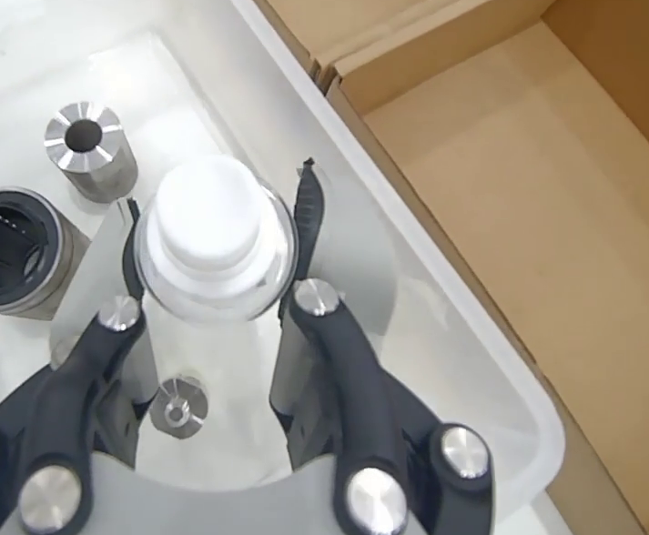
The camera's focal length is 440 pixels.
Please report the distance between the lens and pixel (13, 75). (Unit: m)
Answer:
0.216 m
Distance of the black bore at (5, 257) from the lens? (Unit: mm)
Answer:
185 mm
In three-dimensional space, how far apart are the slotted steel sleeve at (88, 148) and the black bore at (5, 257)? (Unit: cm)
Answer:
6.6 cm
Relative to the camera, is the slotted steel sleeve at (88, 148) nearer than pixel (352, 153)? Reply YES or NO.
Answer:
NO
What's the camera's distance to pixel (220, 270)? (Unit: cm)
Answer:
9.2 cm
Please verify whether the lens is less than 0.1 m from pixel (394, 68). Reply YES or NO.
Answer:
NO
